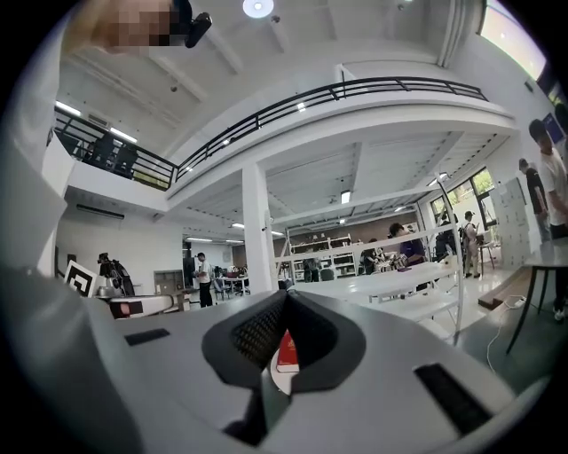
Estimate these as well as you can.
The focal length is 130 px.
**Question:** How far away from the viewer does the surface at x=207, y=204 sit? No need to be exact.
**Answer:** 3.0m.

**Question:** How far away from the viewer does the surface at x=322, y=156 sit? No need to be exact.
**Answer:** 2.0m.

**Question:** How far away from the viewer does the surface at x=162, y=244 sit? No need to be exact.
**Answer:** 3.2m.

**Question:** How far away from the viewer does the surface at x=254, y=194 sit? No need to be exact.
**Answer:** 1.5m.

**Question:** How far away from the viewer does the surface at x=202, y=147 sit? No need to be exact.
**Answer:** 2.5m.

